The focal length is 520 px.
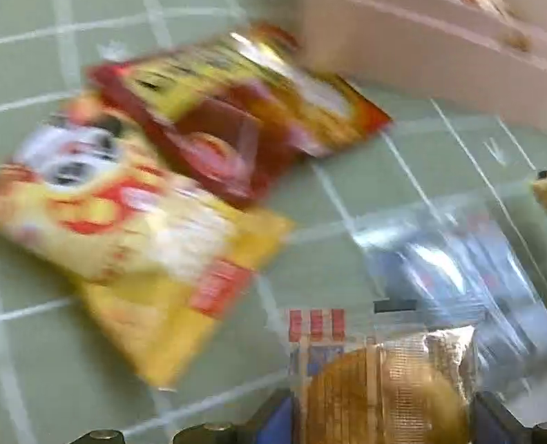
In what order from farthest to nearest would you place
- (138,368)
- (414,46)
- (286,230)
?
(414,46)
(286,230)
(138,368)

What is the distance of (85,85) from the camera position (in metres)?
0.222

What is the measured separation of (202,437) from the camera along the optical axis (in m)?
0.093

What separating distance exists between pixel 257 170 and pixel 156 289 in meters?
0.062

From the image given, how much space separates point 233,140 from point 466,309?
0.394 feet

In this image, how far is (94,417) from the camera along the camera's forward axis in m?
0.151

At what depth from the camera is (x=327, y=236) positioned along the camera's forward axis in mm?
212

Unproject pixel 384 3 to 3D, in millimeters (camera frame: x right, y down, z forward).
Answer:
(50, -108, 234)

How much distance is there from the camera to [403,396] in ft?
0.400

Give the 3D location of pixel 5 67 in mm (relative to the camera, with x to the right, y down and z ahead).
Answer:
(-131, -75, 216)

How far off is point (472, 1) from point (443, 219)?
194 mm

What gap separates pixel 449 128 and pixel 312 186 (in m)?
0.102

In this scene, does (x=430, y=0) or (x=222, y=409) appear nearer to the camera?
(x=222, y=409)

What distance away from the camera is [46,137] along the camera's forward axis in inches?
7.30

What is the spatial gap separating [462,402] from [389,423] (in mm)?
20

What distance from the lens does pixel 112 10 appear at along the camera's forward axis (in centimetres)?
25.3

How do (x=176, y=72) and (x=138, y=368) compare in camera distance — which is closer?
(x=138, y=368)

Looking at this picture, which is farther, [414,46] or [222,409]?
[414,46]

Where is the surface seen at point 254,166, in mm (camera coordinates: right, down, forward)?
(-8, -22, 199)

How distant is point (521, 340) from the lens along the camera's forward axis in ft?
0.685

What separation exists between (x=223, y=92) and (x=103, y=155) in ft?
0.194

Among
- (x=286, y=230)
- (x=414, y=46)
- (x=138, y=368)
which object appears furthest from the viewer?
(x=414, y=46)

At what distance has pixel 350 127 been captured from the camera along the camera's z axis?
0.242 metres
